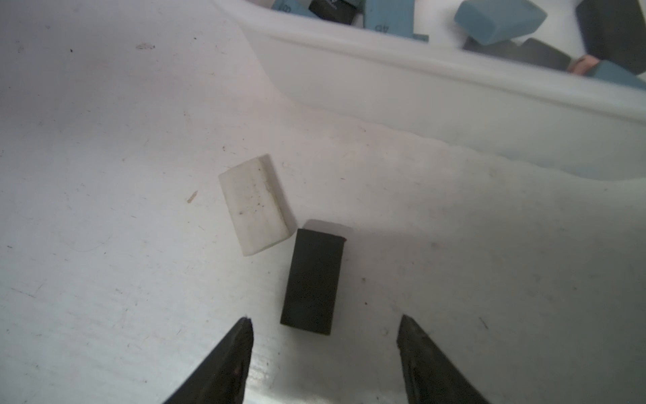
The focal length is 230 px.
A mislabeled point sits on the blue eraser seen at (494, 21) although it was supposed to mark the teal eraser seen at (389, 15). Is the mistake an offset to the right or left? right
Which of the blue eraser seen at (494, 21) or the black eraser seen at (313, 281) would a right-to-left scan of the image pass over first? the blue eraser
If you read the image row by row starting at the top edge, which of the black eraser seen at (313, 281) or the teal eraser seen at (389, 15) comes up first? the teal eraser
